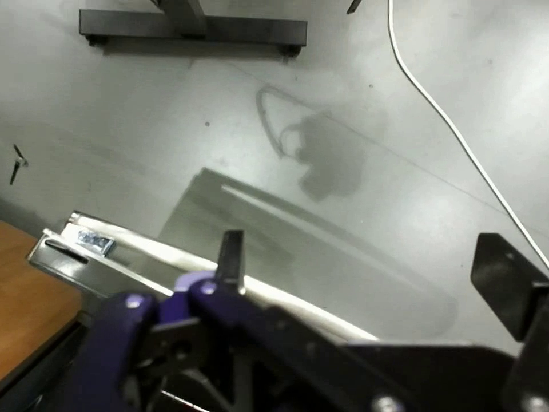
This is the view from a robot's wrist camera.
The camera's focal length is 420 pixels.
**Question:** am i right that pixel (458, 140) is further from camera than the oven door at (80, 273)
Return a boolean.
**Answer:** true

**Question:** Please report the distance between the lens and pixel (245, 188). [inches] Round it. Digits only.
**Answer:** 48

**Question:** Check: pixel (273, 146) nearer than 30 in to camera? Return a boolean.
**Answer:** false

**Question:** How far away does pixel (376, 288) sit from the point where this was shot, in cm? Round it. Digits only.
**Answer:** 128

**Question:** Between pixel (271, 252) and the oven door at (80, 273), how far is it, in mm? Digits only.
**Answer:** 821

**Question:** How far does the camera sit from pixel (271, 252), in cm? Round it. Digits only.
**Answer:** 126

